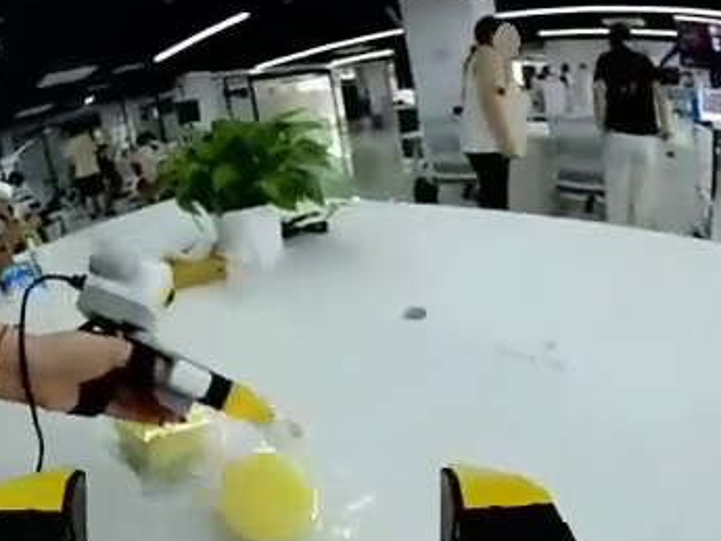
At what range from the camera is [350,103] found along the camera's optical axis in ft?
18.581

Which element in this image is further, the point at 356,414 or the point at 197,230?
the point at 197,230

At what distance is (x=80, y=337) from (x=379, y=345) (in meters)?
0.389

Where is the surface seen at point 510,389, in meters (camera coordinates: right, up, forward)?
(0.174, -0.130, 0.466)

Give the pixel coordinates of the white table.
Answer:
(636, 391)

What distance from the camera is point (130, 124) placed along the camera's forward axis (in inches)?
201.23

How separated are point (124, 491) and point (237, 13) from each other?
560.6 cm

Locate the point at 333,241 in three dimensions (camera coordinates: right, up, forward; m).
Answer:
(-0.063, 0.069, 1.037)

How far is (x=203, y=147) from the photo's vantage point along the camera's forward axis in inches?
32.67

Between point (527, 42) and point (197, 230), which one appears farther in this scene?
point (527, 42)

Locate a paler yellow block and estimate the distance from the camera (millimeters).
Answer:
(159, 448), 374 millimeters

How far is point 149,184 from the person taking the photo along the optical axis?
524.4cm

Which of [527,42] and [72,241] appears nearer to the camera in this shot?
[72,241]

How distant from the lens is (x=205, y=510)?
0.336 m

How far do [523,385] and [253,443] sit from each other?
11.97 inches

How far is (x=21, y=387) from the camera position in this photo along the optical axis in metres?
0.243

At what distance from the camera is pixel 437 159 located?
366.0 centimetres

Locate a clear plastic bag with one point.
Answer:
[322, 519]

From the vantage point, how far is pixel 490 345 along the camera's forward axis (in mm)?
557

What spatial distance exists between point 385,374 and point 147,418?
288 millimetres

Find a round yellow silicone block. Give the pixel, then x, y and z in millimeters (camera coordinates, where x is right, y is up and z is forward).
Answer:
(268,498), at (-65, -178, 307)

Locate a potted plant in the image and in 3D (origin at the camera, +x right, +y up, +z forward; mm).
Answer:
(256,174), at (-204, 194, 852)
